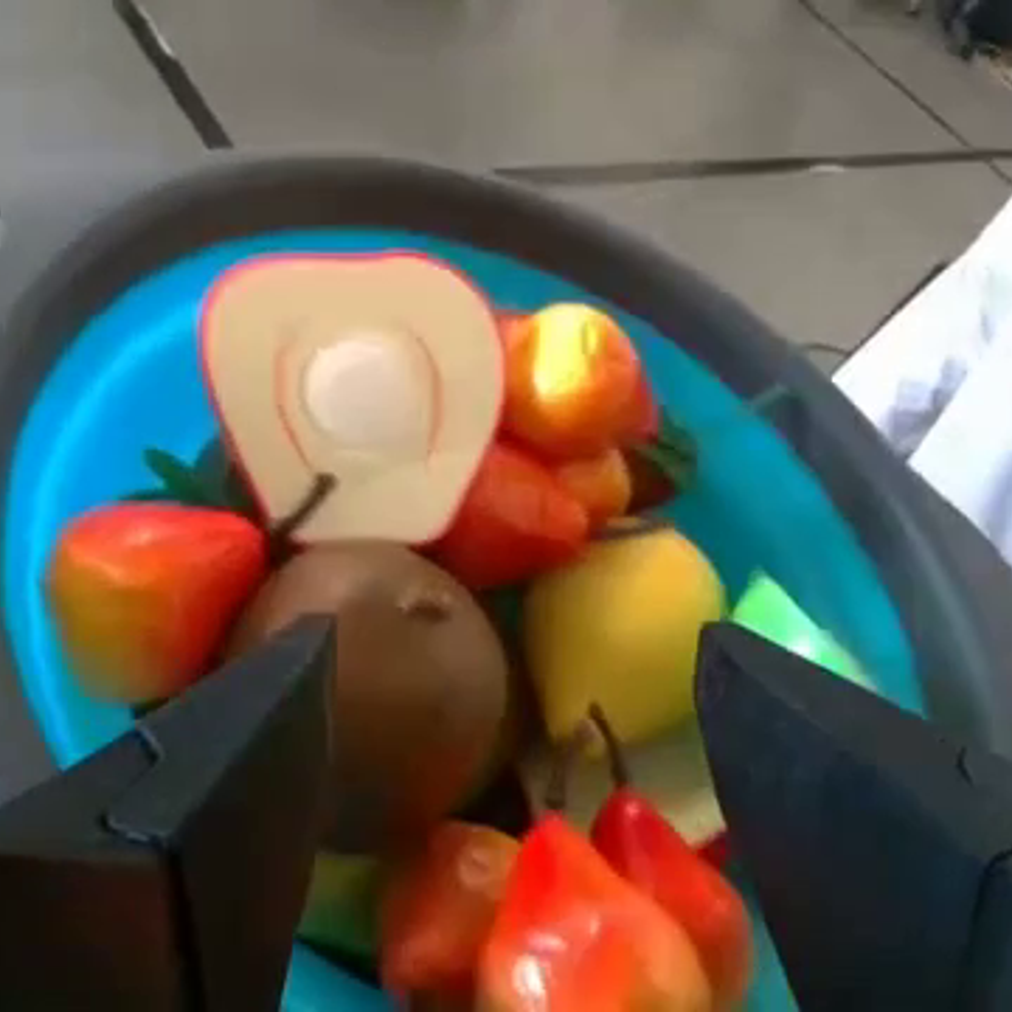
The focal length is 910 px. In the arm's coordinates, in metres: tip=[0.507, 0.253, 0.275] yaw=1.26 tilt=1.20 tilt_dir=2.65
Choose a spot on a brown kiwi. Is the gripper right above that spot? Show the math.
Brown kiwi: at (383, 662)
Going straight down, the gripper lands at: (374, 840)
Gap right in the picture ≈ -0.007 m
Gap up in the picture ≈ 0.018 m
Picture right, in the arm's axes = (cos(yaw), sin(yaw)) = (cos(1.26), sin(1.26)) = (0.306, 0.952)
Picture up, in the arm's axes = (-sin(yaw), cos(yaw)) = (-0.952, 0.306)
Move = gap right · picture right + gap up · picture up = -0.007 · (0.306, 0.952) + 0.018 · (-0.952, 0.306) = (-0.019, -0.001) m
Goal = tip + move = (0.507, 0.253) + (-0.019, -0.001) = (0.488, 0.252) m
Distance to move = √((-0.019)² + (-0.001)²) = 0.019 m
Lined up (within 0.02 m)? 0.019 < 0.02, so yes
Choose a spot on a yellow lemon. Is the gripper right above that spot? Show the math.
Yellow lemon: at (636, 619)
Going straight down, the gripper lands at: (374, 840)
Gap right in the picture ≈ 0.047 m
Gap up in the picture ≈ 0.049 m
Picture right, in the arm's axes = (cos(yaw), sin(yaw)) = (cos(1.26), sin(1.26)) = (0.306, 0.952)
Picture up, in the arm's axes = (-sin(yaw), cos(yaw)) = (-0.952, 0.306)
Move = gap right · picture right + gap up · picture up = 0.047 · (0.306, 0.952) + 0.049 · (-0.952, 0.306) = (-0.032, 0.060) m
Goal = tip + move = (0.507, 0.253) + (-0.032, 0.060) = (0.475, 0.313) m
Distance to move = √((-0.032)² + 0.060²) = 0.068 m
Lined up (within 0.02 m)? 0.068 ≥ 0.02, so no
